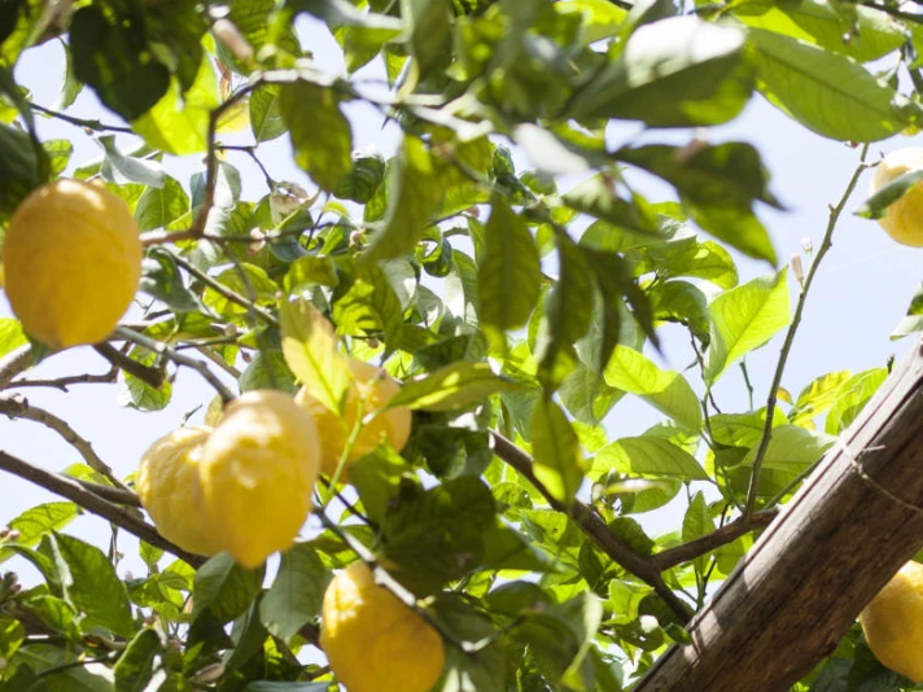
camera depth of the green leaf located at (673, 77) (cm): 89
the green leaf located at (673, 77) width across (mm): 43
